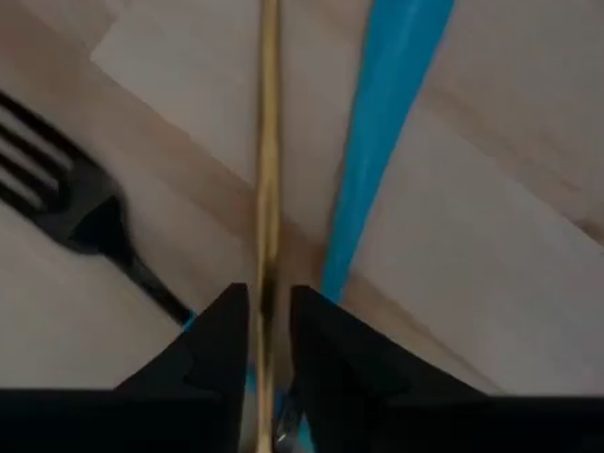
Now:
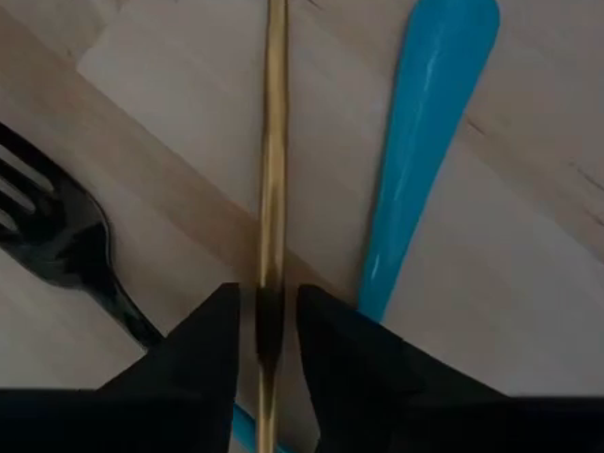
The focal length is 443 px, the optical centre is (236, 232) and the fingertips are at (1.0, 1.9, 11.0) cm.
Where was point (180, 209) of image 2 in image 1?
[186, 180]
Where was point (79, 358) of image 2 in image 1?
[101, 318]
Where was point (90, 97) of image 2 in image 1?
[103, 83]
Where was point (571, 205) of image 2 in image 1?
[538, 169]
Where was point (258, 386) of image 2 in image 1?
[257, 336]
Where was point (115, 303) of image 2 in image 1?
[131, 270]
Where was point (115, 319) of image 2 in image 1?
[132, 283]
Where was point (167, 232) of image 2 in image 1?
[175, 202]
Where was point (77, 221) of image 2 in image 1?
[94, 195]
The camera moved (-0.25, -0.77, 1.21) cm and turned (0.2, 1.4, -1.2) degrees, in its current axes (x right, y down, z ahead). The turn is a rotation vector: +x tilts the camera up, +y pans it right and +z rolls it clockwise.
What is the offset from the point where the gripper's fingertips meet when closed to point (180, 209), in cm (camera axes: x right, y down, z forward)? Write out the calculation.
In image 1: (186, 180)
Lens distortion: small
Corrected for the turn = (186, 180) rotated by (-0.2, -1.4, 1.2) degrees = (176, 180)
Parallax in y = 180 - 209 = -29 px
Pixels from centre = 180 - 232 = -52 px
Depth = (focal length * move down - pixels from centre * move ahead) / parallax = (443 * (-0.77) - (-52) * 1.21) / (-29) = (-341.11 - (-62.92)) / (-29) = -278.19 / (-29) = 9.6 cm
Right of the camera = (x - centre x) * depth / focal length = (180 - 236) * 9.6 / 443 = -1.2 cm
Down from the camera = (y - centre y) * depth / focal length = (209 - 232) * 9.6 / 443 = -0.5 cm
Offset = (right, down, depth) - fingertips = (-1.2, -0.5, 9.6) - (1.0, 1.9, 11.0) = (-2.2, -2.4, -1.4) cm
Would the fingertips close on that exact spot? no
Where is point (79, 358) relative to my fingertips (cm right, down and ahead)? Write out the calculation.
In image 1: (101, 318)
Lens distortion: small
Corrected for the turn = (101, 318) rotated by (-0.2, -1.4, 1.2) degrees = (87, 317)
Parallax in y = 317 - 358 = -41 px
Pixels from centre = 317 - 232 = 85 px
Depth = (focal length * move down - pixels from centre * move ahead) / parallax = (443 * (-0.77) - 85 * 1.21) / (-41) = (-341.11 - 102.85) / (-41) = -443.96 / (-41) = 10.8 cm
Right of the camera = (x - centre x) * depth / focal length = (79 - 236) * 10.8 / 443 = -3.8 cm
Down from the camera = (y - centre y) * depth / focal length = (358 - 232) * 10.8 / 443 = 3.1 cm
Offset = (right, down, depth) - fingertips = (-3.8, 3.1, 10.8) - (1.0, 1.9, 11.0) = (-4.8, 1.2, -0.2) cm
Would the fingertips close on that exact spot? maybe
